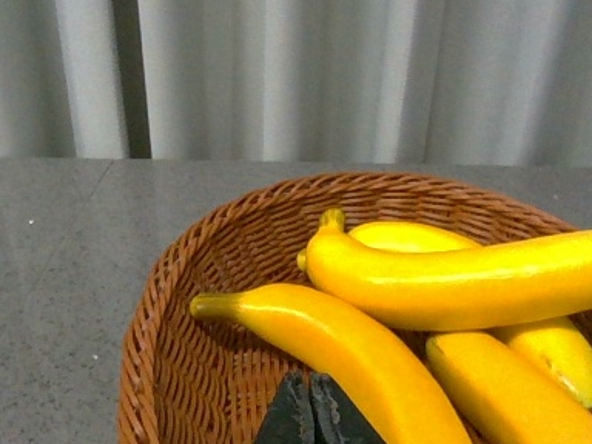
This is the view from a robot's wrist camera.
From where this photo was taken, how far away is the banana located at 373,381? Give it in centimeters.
roughly 28.1 cm

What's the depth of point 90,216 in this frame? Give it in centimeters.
roughly 50.5 cm

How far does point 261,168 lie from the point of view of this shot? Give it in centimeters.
roughly 61.4 cm

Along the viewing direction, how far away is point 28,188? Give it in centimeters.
roughly 54.9 cm

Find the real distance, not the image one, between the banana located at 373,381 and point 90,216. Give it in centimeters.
roughly 31.6 cm

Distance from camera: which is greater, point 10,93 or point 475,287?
point 10,93

